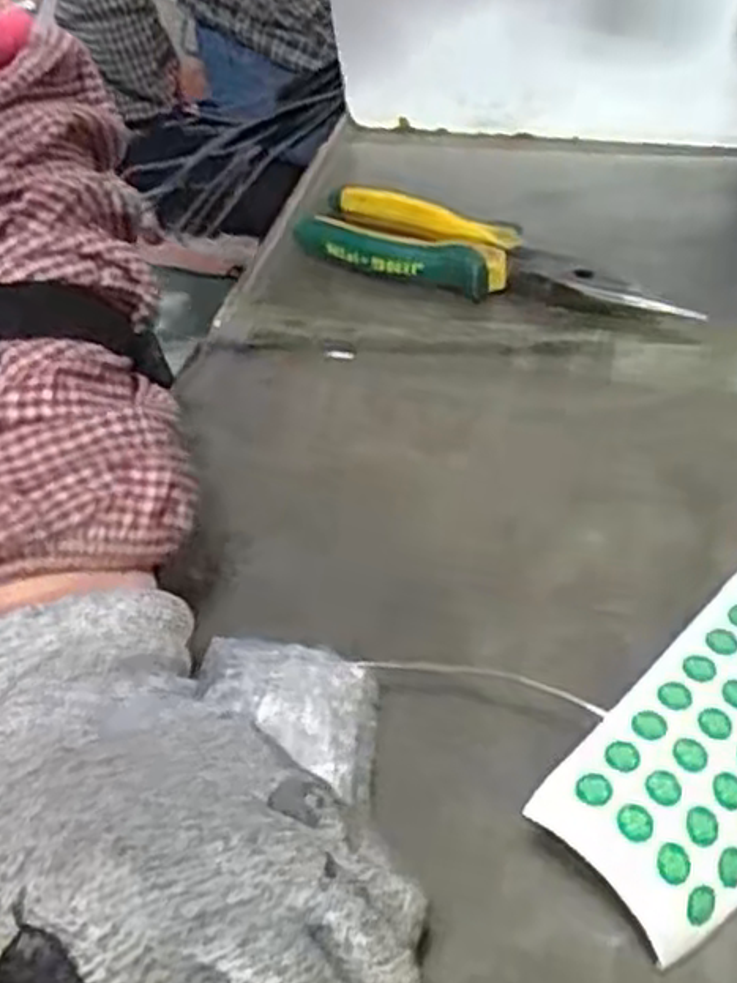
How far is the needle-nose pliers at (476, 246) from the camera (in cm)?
48.5
